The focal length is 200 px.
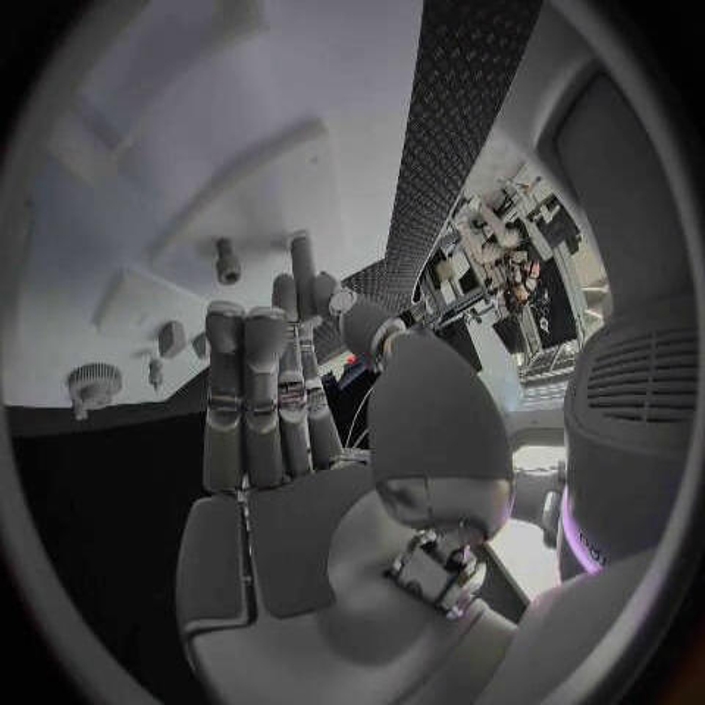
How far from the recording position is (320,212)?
11.9 cm

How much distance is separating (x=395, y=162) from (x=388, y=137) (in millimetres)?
21

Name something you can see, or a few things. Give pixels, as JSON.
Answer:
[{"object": "gear", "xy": [93, 385]}]

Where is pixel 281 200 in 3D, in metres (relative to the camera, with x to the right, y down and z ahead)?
(-0.037, -0.067, 0.094)

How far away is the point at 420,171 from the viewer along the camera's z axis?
128 millimetres

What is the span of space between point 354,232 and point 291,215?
69 millimetres

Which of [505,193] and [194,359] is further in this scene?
[505,193]

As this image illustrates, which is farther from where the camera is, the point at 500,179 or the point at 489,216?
the point at 489,216

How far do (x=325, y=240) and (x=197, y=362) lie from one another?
0.202 m

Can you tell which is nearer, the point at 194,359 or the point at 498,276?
the point at 194,359

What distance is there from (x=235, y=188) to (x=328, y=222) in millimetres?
72

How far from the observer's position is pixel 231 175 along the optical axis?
0.068m

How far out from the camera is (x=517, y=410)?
9.447ft

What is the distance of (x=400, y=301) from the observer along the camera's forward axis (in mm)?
484

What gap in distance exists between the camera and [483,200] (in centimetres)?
163.6

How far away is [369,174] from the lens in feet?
0.361

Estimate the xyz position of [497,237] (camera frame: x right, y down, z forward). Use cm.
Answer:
(179.7, -109.9, 181.4)

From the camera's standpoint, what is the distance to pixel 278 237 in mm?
118
